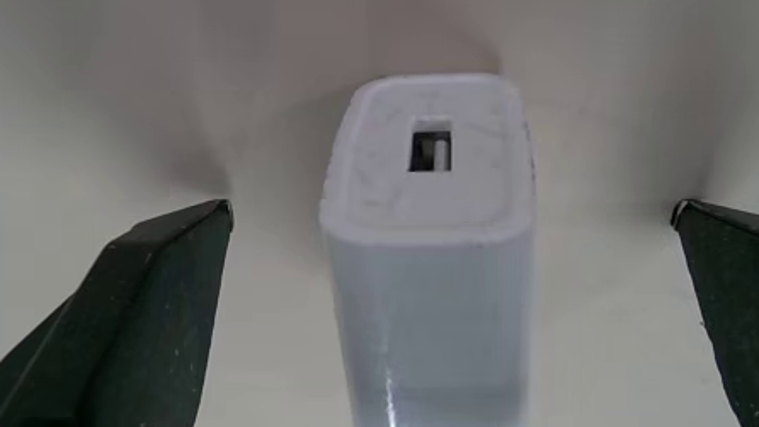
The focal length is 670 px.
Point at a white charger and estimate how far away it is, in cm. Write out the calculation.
Location: (429, 273)
Endpoints: (334, 291), (531, 291)
Size in the image = 531 - 334 = 197 px
True size ≈ 2.3 cm
Distance = focal length * true size / size in the image = 670 * 2.3 / 197 = 7.8 cm
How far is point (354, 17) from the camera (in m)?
0.094
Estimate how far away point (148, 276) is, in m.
0.072
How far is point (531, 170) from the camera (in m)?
0.081
